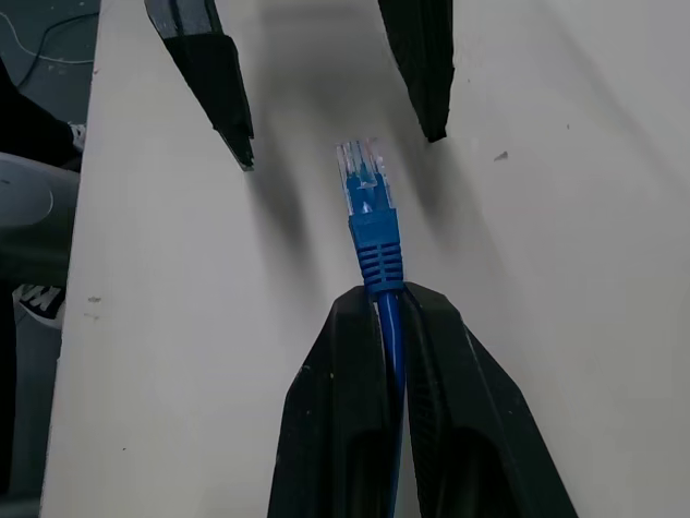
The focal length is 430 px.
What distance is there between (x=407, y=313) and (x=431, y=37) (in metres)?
0.076

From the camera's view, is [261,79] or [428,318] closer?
[428,318]

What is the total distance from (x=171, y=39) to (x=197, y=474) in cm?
12.0

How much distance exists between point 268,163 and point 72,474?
0.406ft

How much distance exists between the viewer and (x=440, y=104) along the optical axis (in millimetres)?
119

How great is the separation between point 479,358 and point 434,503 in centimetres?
2.3

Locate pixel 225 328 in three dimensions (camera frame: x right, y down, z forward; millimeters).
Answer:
(-40, 23, 143)

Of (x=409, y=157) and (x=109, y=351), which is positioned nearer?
(x=109, y=351)

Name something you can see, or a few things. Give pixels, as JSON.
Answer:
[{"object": "blue ethernet cable", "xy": [373, 233]}]

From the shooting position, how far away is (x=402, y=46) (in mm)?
129

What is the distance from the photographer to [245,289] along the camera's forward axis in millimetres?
149

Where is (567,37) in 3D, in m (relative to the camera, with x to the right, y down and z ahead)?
(0.106, -0.106, 0.204)

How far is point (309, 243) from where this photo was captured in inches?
6.17

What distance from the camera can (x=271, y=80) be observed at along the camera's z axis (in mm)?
188

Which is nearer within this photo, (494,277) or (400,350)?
(400,350)

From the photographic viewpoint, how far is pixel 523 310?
0.477 feet

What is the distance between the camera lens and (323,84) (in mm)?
186

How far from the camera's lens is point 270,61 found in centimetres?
19.2
